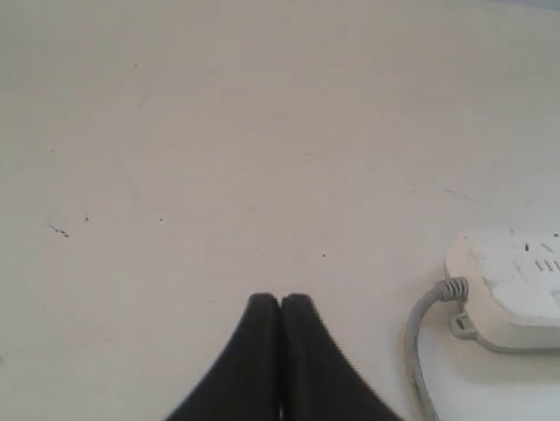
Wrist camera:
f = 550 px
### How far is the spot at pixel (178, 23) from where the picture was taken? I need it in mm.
526

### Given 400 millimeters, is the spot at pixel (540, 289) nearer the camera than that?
Yes.

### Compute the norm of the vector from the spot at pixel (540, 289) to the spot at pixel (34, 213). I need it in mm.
279

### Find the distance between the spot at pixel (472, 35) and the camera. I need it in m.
0.629

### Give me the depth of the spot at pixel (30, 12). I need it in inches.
19.1

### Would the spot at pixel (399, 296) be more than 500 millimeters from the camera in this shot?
No.

